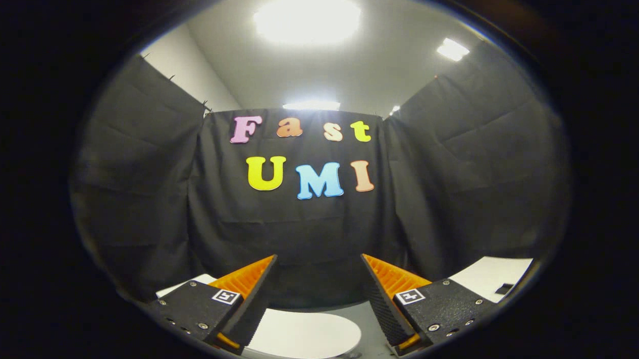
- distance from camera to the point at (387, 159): 141.9 centimetres
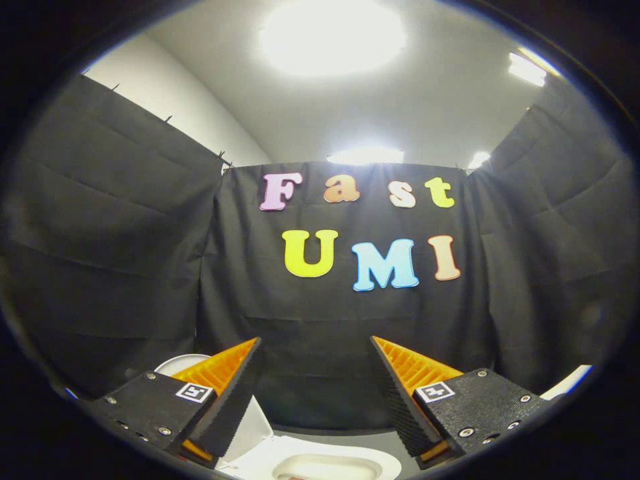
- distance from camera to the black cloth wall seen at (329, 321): 106.7 centimetres
